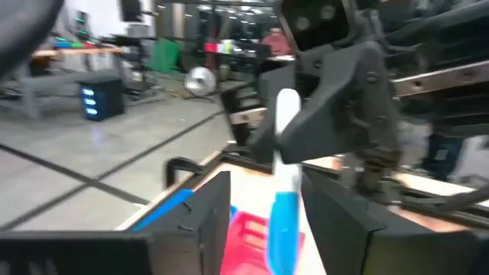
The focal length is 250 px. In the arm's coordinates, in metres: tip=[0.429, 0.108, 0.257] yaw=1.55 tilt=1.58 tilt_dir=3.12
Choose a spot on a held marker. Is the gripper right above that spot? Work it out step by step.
Held marker: pixel (285, 221)
Spot straight below the gripper: (268, 188)
Error right in the picture: about 0.008 m
Error up in the picture: about -0.007 m
Picture right, in the arm's axes = (cos(yaw), sin(yaw)) = (cos(1.55), sin(1.55)) = (0.021, 1.000)
Picture up, in the arm's axes = (-sin(yaw), cos(yaw)) = (-1.000, 0.021)
Move = error right * picture right + error up * picture up = 0.008 * (0.021, 1.000) + (-0.007) * (-1.000, 0.021) = (0.007, 0.008) m
Goal = tip + move = (0.429, 0.108) + (0.007, 0.008) = (0.436, 0.116) m
Distance to move = sqrt(0.007^2 + 0.008^2) = 0.011 m
Lined up (within 0.02 m)? 0.011 < 0.02, so yes
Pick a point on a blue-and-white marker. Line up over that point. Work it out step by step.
Blue-and-white marker: pixel (284, 206)
Spot straight below the gripper: (268, 188)
Error right in the picture: about 0.007 m
Error up in the picture: about -0.004 m
Picture right, in the arm's axes = (cos(yaw), sin(yaw)) = (cos(1.55), sin(1.55)) = (0.021, 1.000)
Picture up, in the arm's axes = (-sin(yaw), cos(yaw)) = (-1.000, 0.021)
Move = error right * picture right + error up * picture up = 0.007 * (0.021, 1.000) + (-0.004) * (-1.000, 0.021) = (0.004, 0.007) m
Goal = tip + move = (0.429, 0.108) + (0.004, 0.007) = (0.433, 0.115) m
Distance to move = sqrt(0.004^2 + 0.007^2) = 0.008 m
Lined up to begin with (within 0.02 m)? 0.008 < 0.02, so yes
